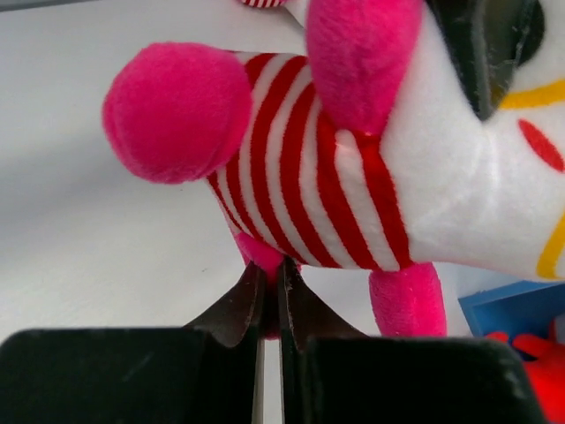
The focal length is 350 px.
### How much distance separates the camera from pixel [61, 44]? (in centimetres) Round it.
I'd estimate 37 centimeters.

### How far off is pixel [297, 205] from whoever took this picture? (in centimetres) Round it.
Estimated at 10 centimeters.

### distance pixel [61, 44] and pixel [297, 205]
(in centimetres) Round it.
Close to 41 centimeters.

